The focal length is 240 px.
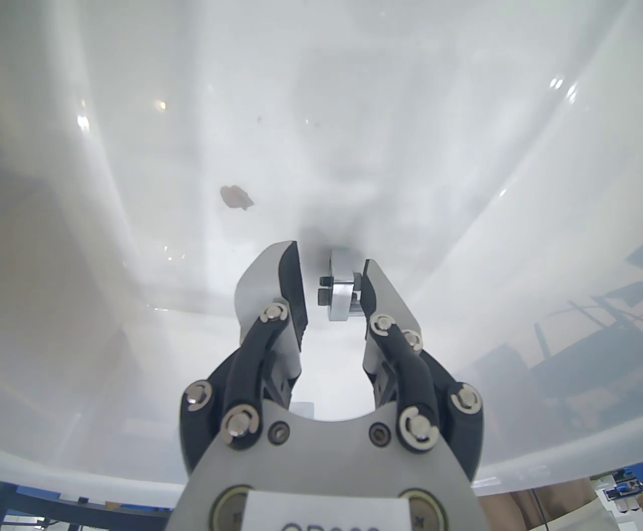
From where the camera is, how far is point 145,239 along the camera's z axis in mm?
115

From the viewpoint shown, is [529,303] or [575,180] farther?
[529,303]

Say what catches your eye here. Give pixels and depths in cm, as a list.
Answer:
- white tray (351, 125): 8.6 cm

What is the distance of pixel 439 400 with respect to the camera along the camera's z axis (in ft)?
0.24

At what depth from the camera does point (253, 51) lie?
7.0 cm

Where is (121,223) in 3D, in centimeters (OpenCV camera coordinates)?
(-9.0, -2.0, 10.8)

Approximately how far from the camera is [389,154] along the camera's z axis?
0.308 ft

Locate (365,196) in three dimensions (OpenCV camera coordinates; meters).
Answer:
(0.022, -0.031, 0.106)

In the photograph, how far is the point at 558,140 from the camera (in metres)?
0.09

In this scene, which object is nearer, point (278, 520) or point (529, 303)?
point (278, 520)

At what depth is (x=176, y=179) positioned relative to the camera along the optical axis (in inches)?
3.78

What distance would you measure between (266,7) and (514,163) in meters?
0.11

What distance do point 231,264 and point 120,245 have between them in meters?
0.05

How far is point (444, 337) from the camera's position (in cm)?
19.6

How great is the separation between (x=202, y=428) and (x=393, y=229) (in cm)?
10.9

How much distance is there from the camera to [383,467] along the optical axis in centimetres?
5.4

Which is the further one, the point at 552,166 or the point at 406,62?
the point at 552,166

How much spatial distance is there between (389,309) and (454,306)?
9.6 cm
